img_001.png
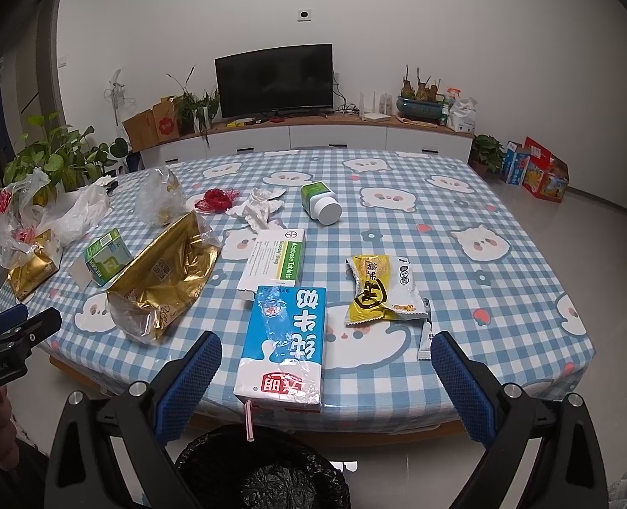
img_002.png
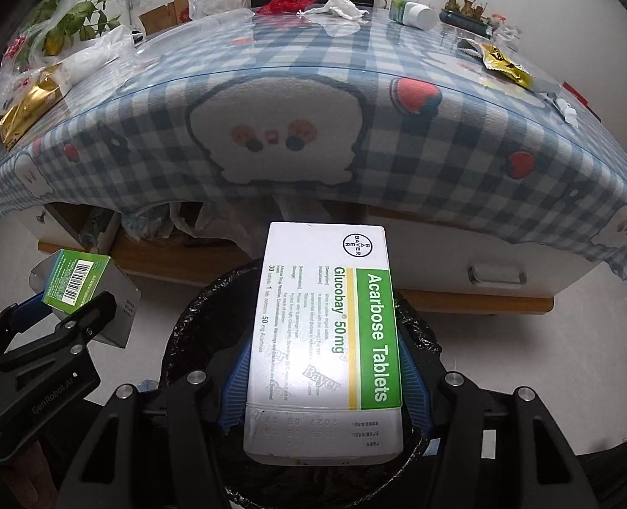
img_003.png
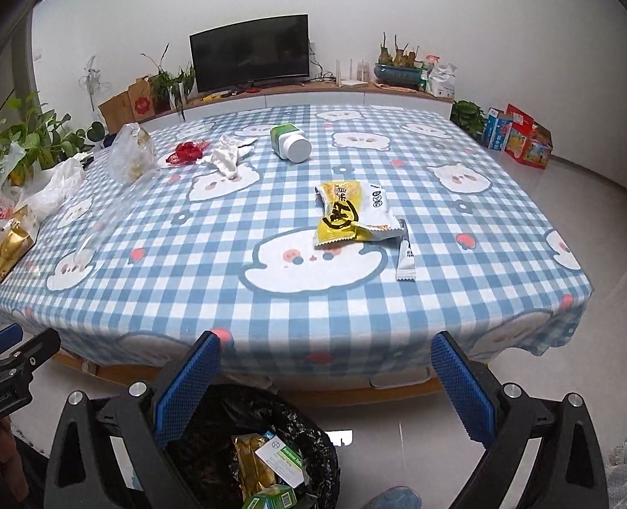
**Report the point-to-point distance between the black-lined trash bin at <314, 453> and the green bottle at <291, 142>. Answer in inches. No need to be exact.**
17 inches

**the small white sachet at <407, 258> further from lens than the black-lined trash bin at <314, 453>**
No

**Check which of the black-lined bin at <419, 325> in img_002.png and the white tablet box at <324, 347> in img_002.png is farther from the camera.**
The black-lined bin

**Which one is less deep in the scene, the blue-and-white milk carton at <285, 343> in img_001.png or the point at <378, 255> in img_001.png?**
The blue-and-white milk carton at <285, 343> in img_001.png

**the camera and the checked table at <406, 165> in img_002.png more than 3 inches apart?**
Yes

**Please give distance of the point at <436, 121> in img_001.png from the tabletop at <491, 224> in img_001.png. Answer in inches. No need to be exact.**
53 inches

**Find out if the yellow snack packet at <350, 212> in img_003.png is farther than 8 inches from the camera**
Yes

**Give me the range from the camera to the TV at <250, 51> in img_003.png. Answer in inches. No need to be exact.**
47 inches

